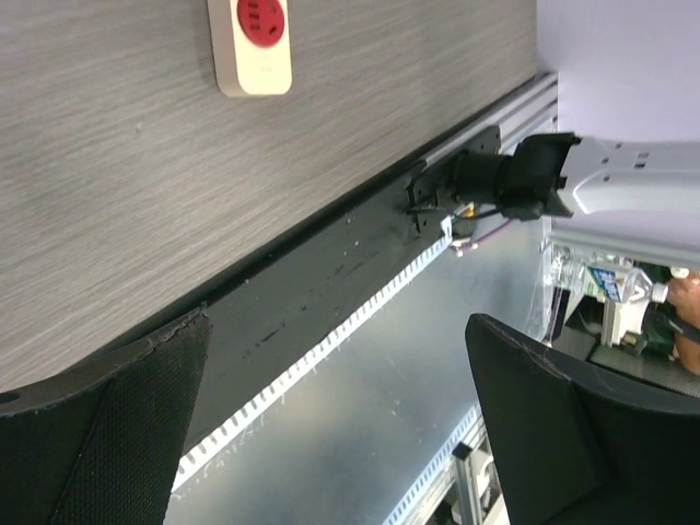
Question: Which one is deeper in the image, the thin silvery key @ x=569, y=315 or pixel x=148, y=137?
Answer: no thin silvery key in this image

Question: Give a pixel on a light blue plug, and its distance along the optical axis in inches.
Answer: not in view

